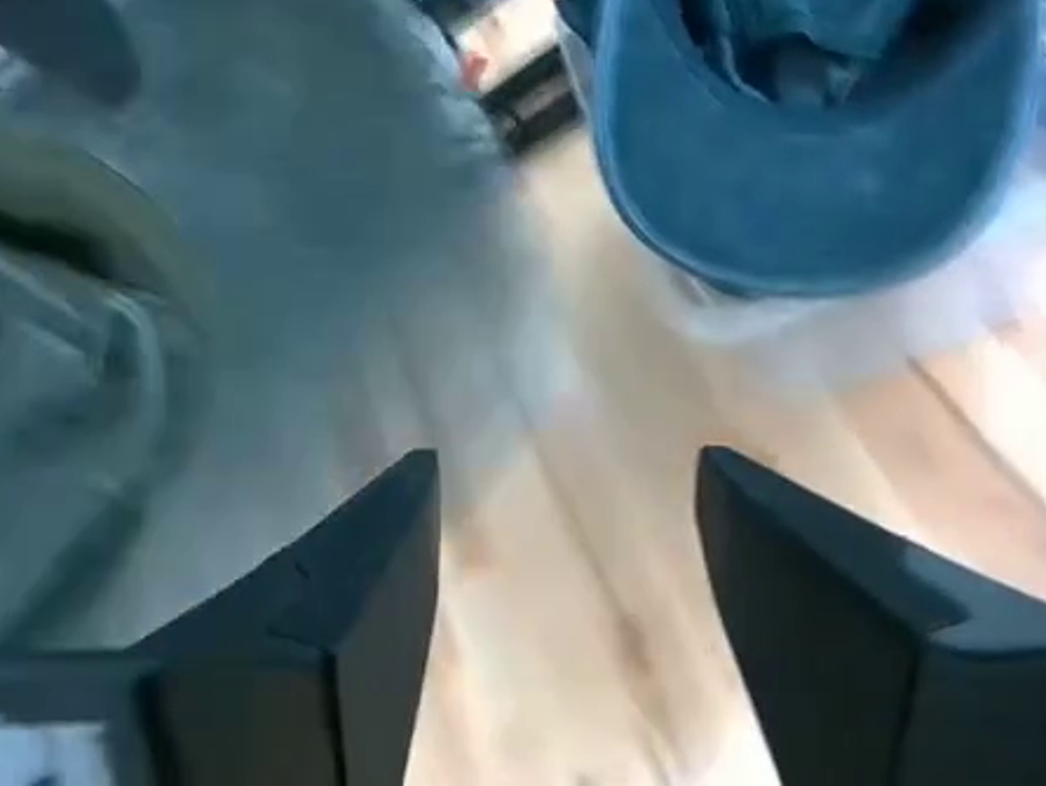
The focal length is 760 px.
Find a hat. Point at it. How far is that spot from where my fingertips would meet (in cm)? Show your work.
Where the fingertips would meet: at (587, 492), depth ≈ 10.9 cm
Hat: at (822, 69), depth ≈ 33.3 cm
Ahead = object depth - fingertip depth = 33.3 - 10.9 = 22.4 cm
Right of the fingertips ≈ 12.5 cm
Down from the fingertips ≈ -14.7 cm
Straight-line distance = sqrt(ahead^2 + right^2 + down^2) = sqrt(22.4^2 + 12.5^2 + (-14.7)^2) = 29.6 cm
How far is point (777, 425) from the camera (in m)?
0.434
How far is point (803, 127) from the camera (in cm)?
31.8
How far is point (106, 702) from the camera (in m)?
0.033
